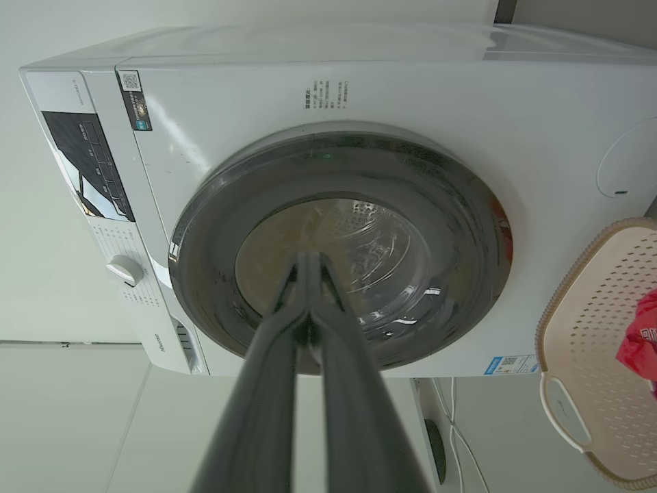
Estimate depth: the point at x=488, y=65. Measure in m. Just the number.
0.369

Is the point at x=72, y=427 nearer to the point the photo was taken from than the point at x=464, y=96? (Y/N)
N

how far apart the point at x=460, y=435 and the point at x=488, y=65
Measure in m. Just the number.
1.231

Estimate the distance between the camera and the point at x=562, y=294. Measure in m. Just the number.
0.526

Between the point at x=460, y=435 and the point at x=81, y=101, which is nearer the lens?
point at x=81, y=101

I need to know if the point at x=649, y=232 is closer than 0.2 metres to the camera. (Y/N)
N

